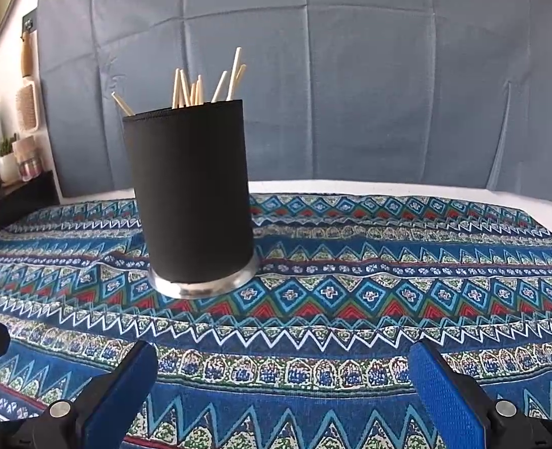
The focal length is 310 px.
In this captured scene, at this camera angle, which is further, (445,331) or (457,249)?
(457,249)

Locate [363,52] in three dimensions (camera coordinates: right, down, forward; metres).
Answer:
(0.137, -0.279, 0.434)

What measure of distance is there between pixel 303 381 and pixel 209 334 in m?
0.08

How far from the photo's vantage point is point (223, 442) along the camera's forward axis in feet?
0.47

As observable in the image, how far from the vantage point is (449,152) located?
481mm

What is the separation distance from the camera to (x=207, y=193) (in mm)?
246

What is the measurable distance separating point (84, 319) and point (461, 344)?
1.059 feet

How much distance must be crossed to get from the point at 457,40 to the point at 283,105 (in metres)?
0.33

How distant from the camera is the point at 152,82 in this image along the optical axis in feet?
1.61

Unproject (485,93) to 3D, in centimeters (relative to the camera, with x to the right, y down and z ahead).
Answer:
(36.2, -23.9, 42.2)

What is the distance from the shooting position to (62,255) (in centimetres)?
35.7

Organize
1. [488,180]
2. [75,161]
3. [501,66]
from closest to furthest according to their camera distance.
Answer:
[501,66] → [488,180] → [75,161]

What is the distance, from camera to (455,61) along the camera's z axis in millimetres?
410

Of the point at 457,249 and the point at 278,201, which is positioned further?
the point at 278,201

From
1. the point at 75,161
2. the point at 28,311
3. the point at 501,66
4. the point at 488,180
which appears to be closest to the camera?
the point at 28,311

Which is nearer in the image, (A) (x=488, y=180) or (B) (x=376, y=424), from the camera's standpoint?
(B) (x=376, y=424)

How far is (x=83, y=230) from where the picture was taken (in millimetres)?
429

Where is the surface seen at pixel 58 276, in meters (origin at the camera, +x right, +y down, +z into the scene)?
(-0.261, 0.055, 0.305)

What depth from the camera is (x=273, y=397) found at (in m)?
0.17

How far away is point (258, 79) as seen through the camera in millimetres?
475

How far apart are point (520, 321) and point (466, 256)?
11.6 centimetres

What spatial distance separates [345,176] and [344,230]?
0.591ft

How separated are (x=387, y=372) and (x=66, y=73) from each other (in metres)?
0.74
